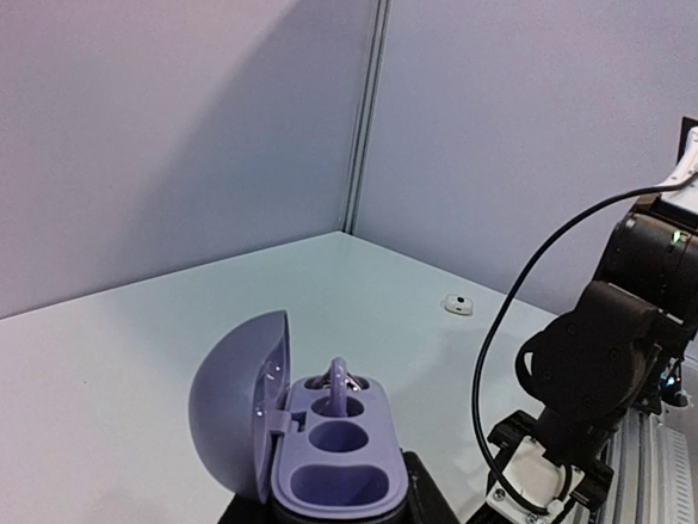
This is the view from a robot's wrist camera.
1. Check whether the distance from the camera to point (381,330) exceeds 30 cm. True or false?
True
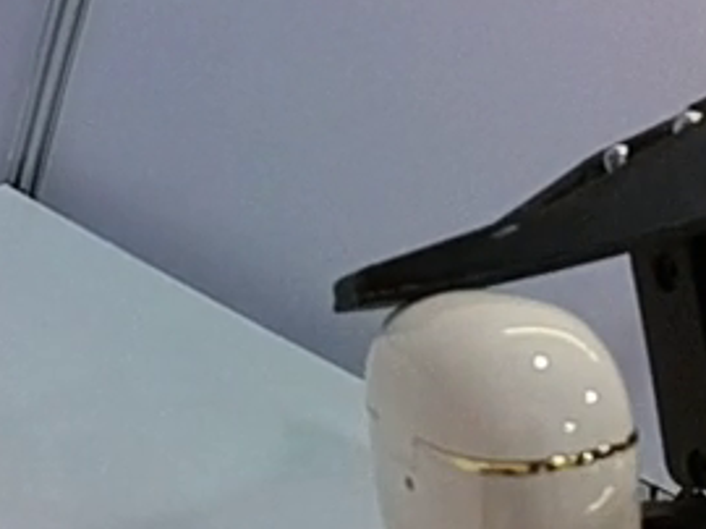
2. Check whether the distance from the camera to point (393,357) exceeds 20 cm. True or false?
False
